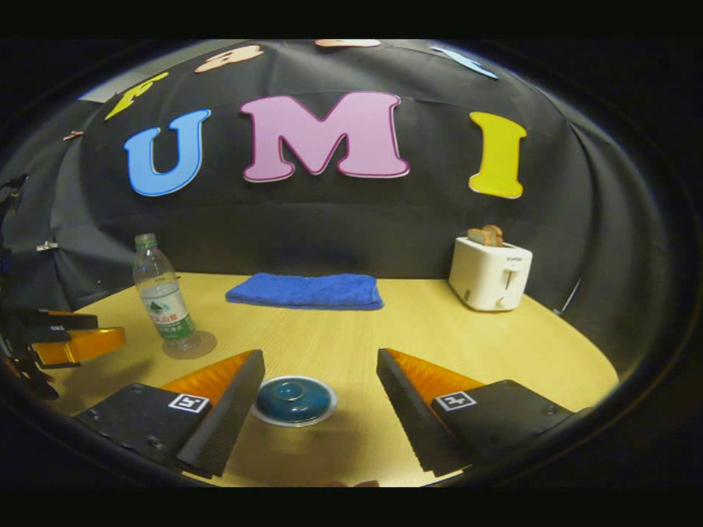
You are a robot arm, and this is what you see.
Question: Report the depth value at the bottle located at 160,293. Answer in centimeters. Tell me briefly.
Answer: Approximately 21 cm.

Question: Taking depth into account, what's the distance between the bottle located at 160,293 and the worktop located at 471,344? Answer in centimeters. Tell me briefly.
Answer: approx 51 cm

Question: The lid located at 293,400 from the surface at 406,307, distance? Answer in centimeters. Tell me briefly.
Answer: Looks like 35 cm.

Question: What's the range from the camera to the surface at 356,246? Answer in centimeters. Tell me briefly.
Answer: The depth is 59 cm.

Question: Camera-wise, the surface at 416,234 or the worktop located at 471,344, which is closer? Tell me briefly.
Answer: The worktop located at 471,344, it seems.

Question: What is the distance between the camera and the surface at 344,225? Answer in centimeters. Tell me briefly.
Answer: Estimated at 55 cm.

